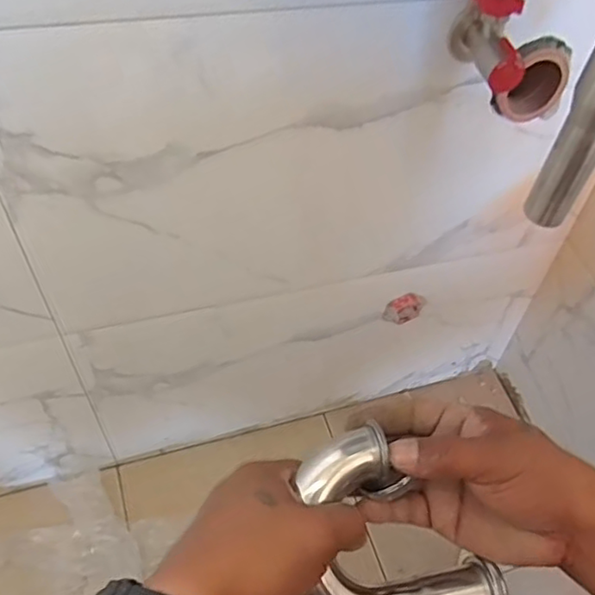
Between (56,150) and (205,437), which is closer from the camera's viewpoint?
(56,150)

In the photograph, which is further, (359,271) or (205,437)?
(205,437)

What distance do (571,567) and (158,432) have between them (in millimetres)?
606

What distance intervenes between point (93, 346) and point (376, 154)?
34.8cm

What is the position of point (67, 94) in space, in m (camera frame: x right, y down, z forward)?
(-0.156, -0.136, 0.467)

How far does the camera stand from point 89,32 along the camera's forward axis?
0.442m

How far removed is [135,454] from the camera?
2.791ft

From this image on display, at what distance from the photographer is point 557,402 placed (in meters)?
0.842

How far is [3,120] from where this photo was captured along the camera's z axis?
469mm

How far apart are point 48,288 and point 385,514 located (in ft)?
1.280

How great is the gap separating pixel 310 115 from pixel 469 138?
17.6 cm

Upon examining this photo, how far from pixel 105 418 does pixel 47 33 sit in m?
0.471

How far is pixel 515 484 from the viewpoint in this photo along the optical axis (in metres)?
0.324

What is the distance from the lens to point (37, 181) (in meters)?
0.511

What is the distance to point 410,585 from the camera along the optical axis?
0.347 metres

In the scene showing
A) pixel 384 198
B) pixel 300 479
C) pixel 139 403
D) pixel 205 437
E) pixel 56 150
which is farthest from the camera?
pixel 205 437

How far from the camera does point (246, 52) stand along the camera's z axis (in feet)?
1.577

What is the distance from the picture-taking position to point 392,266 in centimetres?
73.1

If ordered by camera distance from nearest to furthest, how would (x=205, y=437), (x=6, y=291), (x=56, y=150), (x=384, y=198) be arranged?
(x=56, y=150)
(x=6, y=291)
(x=384, y=198)
(x=205, y=437)

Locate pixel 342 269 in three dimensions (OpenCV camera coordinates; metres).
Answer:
(0.052, -0.027, 0.708)

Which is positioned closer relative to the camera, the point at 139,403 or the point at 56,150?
the point at 56,150

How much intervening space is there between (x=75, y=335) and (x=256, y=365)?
23.3cm

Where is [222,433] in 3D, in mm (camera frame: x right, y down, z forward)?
(-106, 196, 883)
